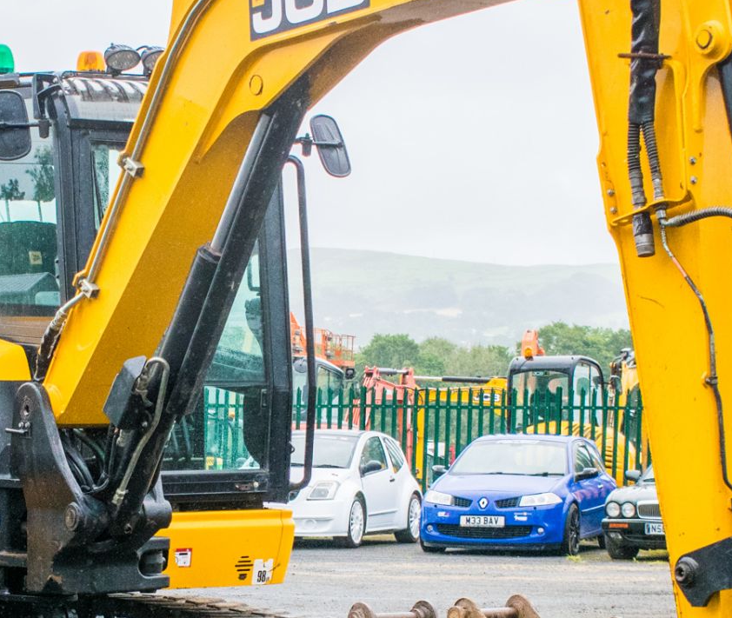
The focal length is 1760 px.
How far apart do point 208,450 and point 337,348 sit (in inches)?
1763

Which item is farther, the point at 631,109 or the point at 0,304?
the point at 0,304

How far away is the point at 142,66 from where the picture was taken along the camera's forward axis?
25.5 feet

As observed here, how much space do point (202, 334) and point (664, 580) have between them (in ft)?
41.8

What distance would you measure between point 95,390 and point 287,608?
747 cm

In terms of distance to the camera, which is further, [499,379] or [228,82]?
[499,379]

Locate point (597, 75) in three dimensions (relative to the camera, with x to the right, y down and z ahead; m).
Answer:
(0.66, -0.67, 5.15)

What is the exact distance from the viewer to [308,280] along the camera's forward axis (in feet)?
24.2

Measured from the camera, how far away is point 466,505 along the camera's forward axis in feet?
71.2

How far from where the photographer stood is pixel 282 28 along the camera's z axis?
6055 millimetres

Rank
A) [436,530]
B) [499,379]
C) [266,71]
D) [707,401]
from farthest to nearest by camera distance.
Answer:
[499,379] → [436,530] → [266,71] → [707,401]

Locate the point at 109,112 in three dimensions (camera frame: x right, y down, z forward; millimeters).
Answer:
(-1050, -804, 7165)

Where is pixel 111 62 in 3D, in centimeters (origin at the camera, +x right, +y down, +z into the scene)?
(-112, -109, 774)

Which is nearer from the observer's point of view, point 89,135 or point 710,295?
point 710,295

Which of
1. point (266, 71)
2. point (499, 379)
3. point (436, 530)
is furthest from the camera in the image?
point (499, 379)

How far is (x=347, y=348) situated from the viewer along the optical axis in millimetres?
65867

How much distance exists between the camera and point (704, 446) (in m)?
4.79

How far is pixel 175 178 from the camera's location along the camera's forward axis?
637cm

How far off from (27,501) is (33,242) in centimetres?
111

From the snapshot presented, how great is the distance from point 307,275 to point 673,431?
2.80 metres

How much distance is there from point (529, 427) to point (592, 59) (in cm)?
2224

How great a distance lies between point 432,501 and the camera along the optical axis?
71.3 feet

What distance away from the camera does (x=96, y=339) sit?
6591 millimetres
